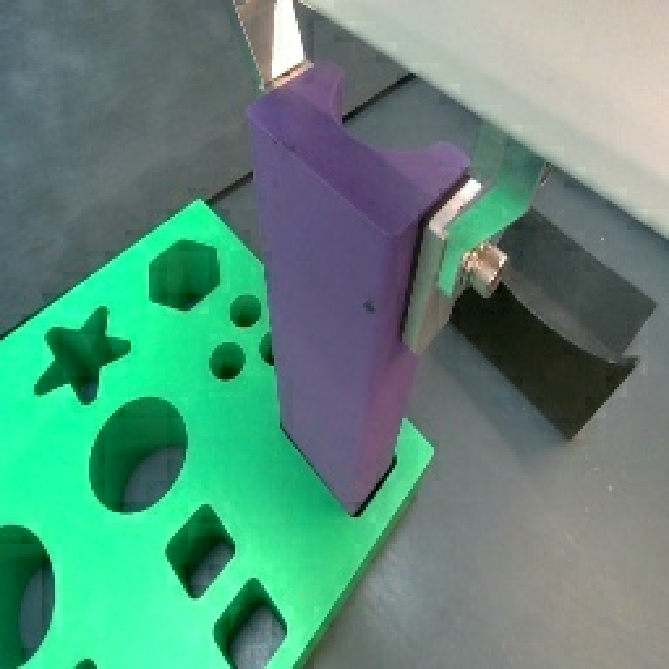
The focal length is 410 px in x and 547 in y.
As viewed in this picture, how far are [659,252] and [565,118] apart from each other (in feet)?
1.404

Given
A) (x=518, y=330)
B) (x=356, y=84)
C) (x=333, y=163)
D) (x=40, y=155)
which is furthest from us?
(x=356, y=84)

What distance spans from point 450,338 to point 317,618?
0.659ft

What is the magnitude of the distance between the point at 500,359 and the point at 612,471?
0.304 feet

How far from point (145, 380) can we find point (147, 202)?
6.53 inches

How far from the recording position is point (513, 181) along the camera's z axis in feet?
0.307

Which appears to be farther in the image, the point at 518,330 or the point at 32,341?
the point at 518,330

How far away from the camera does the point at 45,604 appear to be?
23.2 centimetres

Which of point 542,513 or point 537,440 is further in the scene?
point 537,440

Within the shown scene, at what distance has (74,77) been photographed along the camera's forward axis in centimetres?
32.7

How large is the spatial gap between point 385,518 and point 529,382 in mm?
153

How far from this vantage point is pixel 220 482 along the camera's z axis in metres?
0.219

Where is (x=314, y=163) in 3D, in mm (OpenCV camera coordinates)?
(-3, -36, 112)

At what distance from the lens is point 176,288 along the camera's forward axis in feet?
1.040

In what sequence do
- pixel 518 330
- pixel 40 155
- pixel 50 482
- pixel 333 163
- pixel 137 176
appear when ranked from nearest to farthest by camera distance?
pixel 333 163
pixel 50 482
pixel 518 330
pixel 40 155
pixel 137 176

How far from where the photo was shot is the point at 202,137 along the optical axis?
1.253 feet

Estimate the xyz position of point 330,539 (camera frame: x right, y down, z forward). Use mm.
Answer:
(2, 77, 207)

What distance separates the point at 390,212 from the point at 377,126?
39.6 centimetres

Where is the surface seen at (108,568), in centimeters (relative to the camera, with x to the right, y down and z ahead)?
(-10.6, 8.4, 19.7)

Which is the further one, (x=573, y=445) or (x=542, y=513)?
(x=573, y=445)

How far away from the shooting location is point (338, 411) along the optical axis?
0.169 metres

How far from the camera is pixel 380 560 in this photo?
25.0cm

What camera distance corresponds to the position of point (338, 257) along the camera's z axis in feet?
0.394
